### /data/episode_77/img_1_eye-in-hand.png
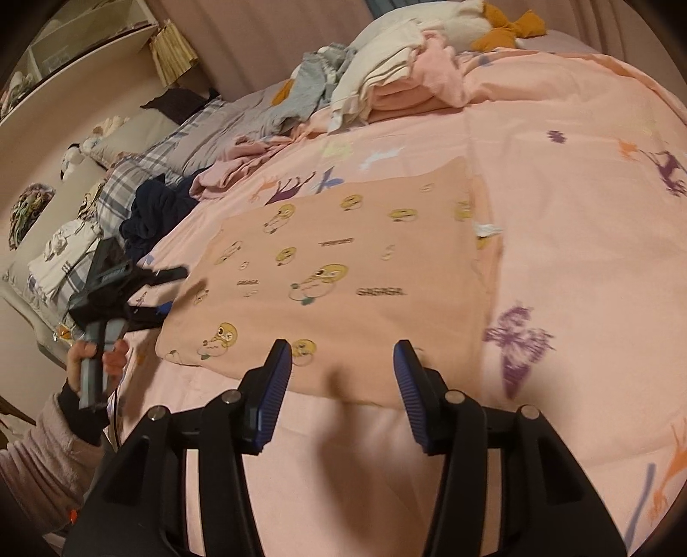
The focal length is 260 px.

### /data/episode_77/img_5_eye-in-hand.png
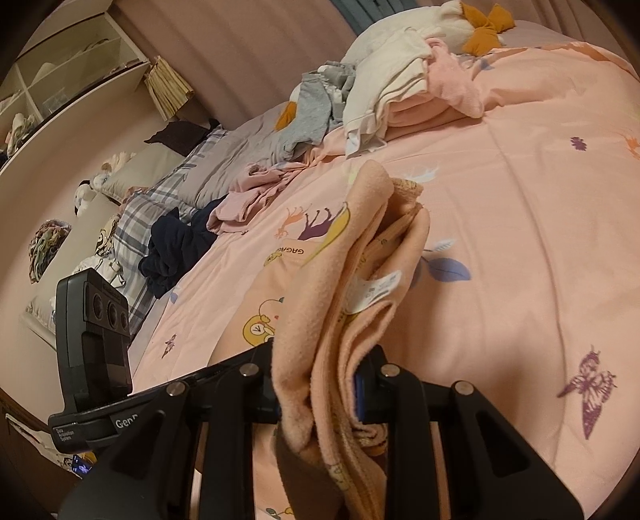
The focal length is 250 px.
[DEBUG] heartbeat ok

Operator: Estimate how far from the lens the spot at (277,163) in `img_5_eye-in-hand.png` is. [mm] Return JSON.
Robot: {"result_mm": 588}
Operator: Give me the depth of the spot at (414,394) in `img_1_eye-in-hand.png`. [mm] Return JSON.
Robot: {"result_mm": 85}
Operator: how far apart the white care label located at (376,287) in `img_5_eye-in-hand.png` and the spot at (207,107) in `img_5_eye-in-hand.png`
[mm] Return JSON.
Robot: {"result_mm": 1690}
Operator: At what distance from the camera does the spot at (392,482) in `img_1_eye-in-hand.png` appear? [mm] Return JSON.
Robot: {"result_mm": 109}
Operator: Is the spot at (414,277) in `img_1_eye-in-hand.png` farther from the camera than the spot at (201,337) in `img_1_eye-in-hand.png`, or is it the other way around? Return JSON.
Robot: {"result": "spot at (201,337) in `img_1_eye-in-hand.png`"}
